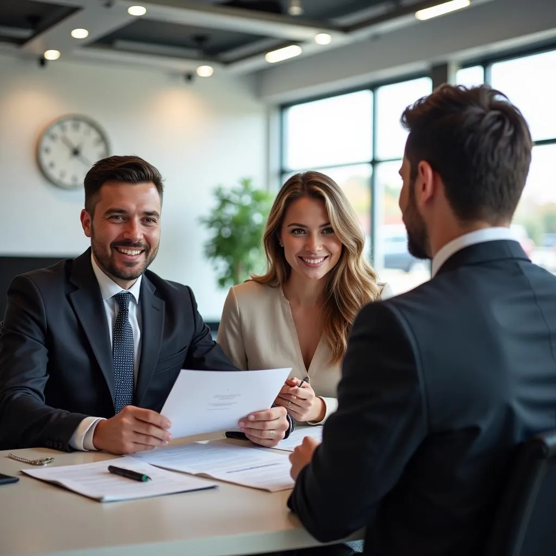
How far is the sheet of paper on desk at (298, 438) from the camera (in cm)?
215.4
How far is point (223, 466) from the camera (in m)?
1.80
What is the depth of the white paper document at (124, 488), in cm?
161.0
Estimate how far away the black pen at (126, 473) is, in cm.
164.1
